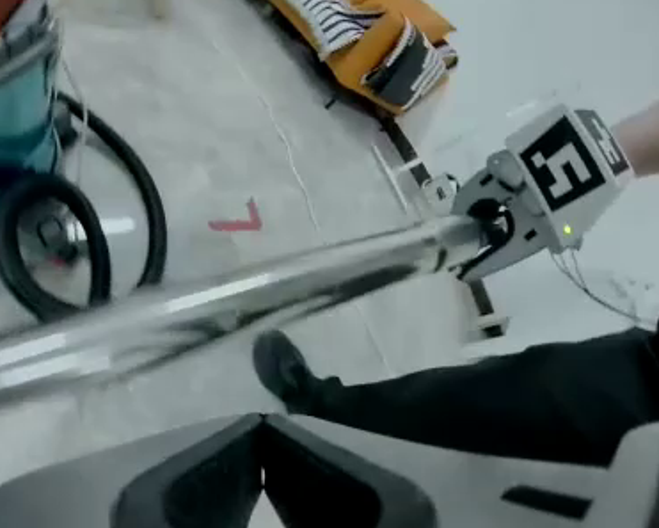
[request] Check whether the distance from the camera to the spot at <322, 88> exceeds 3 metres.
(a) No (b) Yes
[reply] (a)
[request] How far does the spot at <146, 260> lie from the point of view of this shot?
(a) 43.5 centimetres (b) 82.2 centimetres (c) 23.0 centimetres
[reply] (a)
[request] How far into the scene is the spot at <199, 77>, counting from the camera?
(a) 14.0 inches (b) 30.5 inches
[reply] (b)
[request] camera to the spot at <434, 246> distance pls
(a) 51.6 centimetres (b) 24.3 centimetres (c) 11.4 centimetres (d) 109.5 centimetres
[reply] (b)
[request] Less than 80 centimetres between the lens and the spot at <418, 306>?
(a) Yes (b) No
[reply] (b)
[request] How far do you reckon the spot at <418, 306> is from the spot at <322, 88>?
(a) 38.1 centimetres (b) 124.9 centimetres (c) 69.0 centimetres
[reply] (b)
